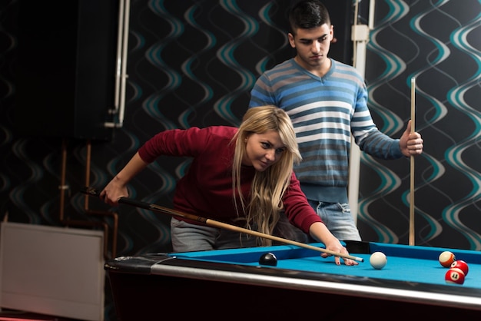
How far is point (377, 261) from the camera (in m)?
1.976
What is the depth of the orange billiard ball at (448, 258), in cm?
205.1
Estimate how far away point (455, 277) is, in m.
1.706
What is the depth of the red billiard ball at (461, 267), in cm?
186.7
